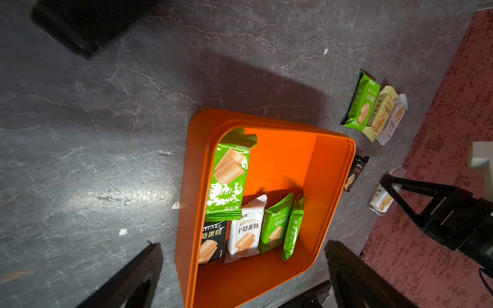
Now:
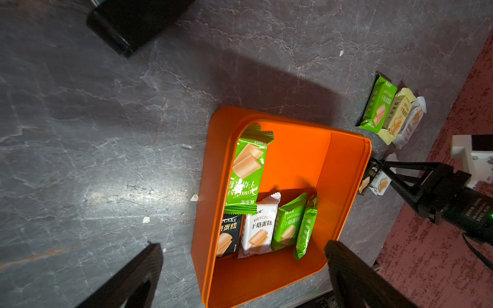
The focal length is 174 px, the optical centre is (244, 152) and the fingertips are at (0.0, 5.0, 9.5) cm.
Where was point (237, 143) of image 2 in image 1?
[217, 149]
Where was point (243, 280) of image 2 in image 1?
[230, 286]
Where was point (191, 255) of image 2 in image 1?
[175, 263]
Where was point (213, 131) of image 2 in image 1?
[193, 135]
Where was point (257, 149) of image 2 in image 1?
[240, 154]
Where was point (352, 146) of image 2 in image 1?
[337, 147]
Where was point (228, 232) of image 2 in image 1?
[213, 238]
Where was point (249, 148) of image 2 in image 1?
[231, 153]
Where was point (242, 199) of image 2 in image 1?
[225, 205]
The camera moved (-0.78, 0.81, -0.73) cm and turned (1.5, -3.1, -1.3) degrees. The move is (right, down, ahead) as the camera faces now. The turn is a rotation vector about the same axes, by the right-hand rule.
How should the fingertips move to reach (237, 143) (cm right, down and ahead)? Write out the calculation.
Same point in image 1: (217, 149)
Lens distortion: small
With the camera's turn undone = (217, 149) rotated by (-1.5, 3.1, 1.3) degrees = (227, 153)
Parallax in x = 227 - 237 = -10 px
Pixels from centre = 227 - 244 = -17 px
Depth = (focal length * move right - pixels from centre * move ahead) / parallax = (174 * (-0.78) - (-17) * (-0.73)) / (-10) = (-135.72 - 12.41) / (-10) = -148.13 / (-10) = 14.8 cm
Right of the camera = (x - centre x) * depth / focal length = (237 - 244) * 14.8 / 174 = -0.6 cm
Down from the camera = (y - centre y) * depth / focal length = (143 - 152) * 14.8 / 174 = -0.8 cm
From the fingertips = (right, down, depth) - fingertips = (-0.6, -0.8, 14.8) - (0.0, 5.0, 9.5) = (-0.6, -5.8, 5.3) cm
Would closing now pinch that exact spot? no
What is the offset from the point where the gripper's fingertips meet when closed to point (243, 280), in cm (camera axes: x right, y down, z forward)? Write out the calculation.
Same point in image 1: (230, 286)
Lens distortion: small, but non-square pixels can throw off triangulation
Depth by eye ≈ 20.6 cm
Right of the camera ≈ -0.2 cm
Down from the camera ≈ 14.3 cm
From the fingertips = (right, down, depth) - fingertips = (-0.2, 14.3, 20.6) - (0.0, 5.0, 9.5) = (-0.2, 9.3, 11.1) cm
Would closing now pinch that exact spot? no
